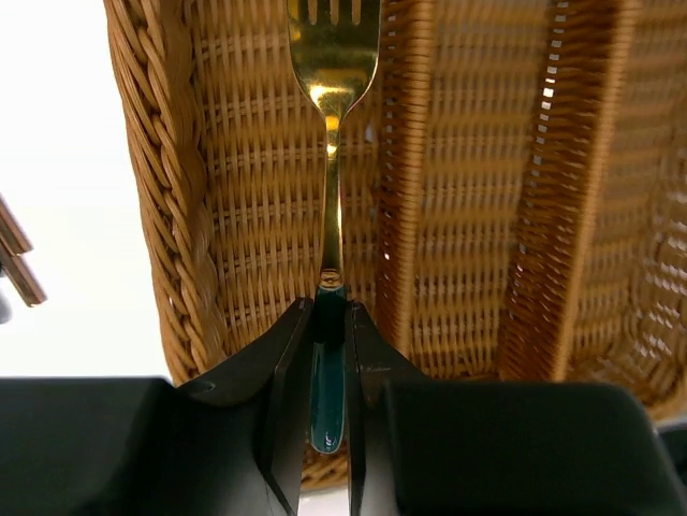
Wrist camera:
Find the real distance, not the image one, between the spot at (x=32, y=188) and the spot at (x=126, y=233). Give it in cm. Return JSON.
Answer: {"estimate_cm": 4.4}
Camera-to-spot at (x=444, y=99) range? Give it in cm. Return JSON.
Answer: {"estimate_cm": 21.0}
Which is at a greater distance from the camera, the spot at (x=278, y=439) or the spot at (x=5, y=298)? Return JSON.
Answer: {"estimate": "spot at (x=5, y=298)"}
